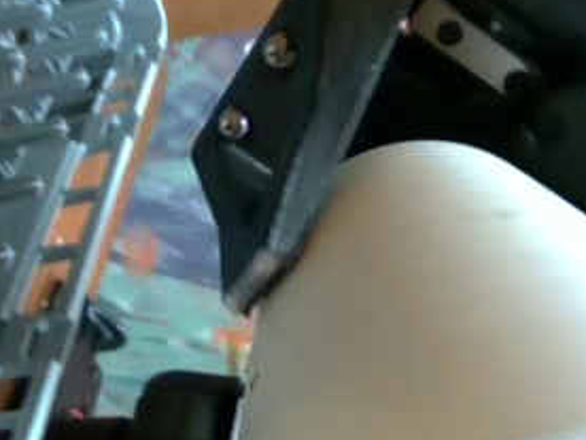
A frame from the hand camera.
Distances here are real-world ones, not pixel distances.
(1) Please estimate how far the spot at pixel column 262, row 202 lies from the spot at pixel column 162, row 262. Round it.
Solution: 94 cm
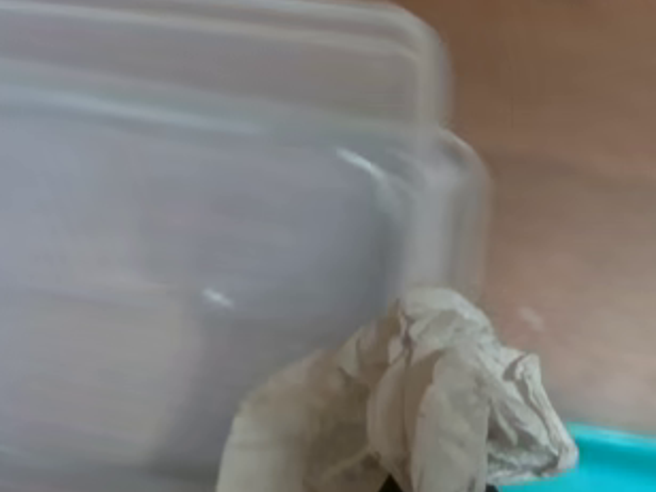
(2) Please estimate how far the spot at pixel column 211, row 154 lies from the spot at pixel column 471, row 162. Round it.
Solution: 12 cm
